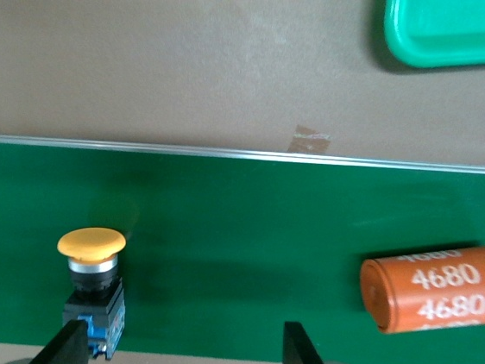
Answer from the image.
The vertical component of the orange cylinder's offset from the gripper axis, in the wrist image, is 0.9 cm up.
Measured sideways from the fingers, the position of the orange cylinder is 13.5 cm right.
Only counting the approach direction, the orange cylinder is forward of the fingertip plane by 2.8 cm.
